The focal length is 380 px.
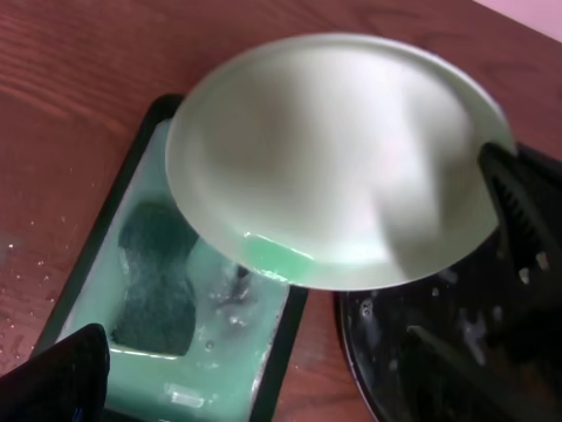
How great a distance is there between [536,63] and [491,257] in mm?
314

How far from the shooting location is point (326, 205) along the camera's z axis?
230mm

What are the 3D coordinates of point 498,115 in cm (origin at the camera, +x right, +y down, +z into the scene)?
(9.8, -4.3, 17.9)

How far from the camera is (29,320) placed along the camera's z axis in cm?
28.7

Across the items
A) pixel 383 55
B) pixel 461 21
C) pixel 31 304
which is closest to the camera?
pixel 383 55

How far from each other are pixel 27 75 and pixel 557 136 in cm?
65.1

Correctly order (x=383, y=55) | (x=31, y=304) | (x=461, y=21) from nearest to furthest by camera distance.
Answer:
(x=383, y=55) → (x=31, y=304) → (x=461, y=21)

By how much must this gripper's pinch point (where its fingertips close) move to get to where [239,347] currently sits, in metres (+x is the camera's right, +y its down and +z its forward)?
(-0.029, 0.087, 0.239)

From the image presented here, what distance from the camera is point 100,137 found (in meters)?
0.336

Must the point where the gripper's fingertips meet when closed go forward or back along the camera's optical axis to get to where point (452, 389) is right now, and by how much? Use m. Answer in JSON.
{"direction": "back", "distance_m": 0.021}

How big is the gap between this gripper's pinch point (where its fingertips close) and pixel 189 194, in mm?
135

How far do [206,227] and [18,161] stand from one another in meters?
0.207

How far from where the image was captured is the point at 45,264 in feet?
0.981

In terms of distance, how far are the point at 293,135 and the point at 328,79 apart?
34mm

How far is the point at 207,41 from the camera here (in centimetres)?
39.4

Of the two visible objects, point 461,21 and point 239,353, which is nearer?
point 239,353

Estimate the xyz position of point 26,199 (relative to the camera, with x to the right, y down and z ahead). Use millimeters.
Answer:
(-214, -9, 304)

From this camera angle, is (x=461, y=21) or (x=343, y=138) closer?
(x=343, y=138)

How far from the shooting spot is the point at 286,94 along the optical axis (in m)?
0.189

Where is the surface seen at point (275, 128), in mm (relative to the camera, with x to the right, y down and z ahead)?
(-3, -43, 201)

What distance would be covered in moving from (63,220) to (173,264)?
0.102 metres

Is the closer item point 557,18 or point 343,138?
point 343,138

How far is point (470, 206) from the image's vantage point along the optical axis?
21.1cm

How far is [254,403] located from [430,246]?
0.206 meters

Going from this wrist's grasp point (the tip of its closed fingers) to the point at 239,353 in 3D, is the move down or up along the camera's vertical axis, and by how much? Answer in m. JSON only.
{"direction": "down", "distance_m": 0.091}

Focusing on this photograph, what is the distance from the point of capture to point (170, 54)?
37.7 centimetres

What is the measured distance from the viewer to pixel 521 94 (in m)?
0.544
